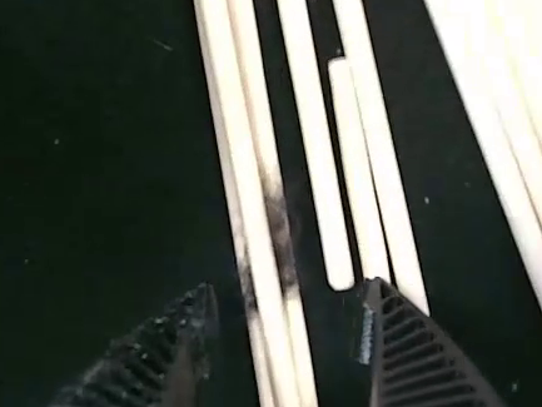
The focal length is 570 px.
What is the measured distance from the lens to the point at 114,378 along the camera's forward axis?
0.322ft

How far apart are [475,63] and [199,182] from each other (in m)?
0.065

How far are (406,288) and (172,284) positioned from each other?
0.178 feet

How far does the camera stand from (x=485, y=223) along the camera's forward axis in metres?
0.132

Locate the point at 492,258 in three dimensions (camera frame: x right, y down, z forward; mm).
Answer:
(51, 13, 133)

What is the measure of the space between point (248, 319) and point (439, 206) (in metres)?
0.051

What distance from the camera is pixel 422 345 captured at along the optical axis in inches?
4.11

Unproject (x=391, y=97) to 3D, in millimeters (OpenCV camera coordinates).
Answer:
(27, -23, 128)

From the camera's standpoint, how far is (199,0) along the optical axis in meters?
0.122

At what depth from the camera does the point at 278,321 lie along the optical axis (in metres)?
0.130

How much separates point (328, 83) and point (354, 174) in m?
0.021

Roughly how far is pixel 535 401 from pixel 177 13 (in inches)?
4.86

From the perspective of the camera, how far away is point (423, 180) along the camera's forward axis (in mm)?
130

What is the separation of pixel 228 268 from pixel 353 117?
0.044 metres

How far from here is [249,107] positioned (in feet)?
0.413

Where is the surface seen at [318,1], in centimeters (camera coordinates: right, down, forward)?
(1.0, -4.3, 12.4)

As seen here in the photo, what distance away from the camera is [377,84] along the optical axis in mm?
126

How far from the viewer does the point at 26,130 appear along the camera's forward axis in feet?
0.411
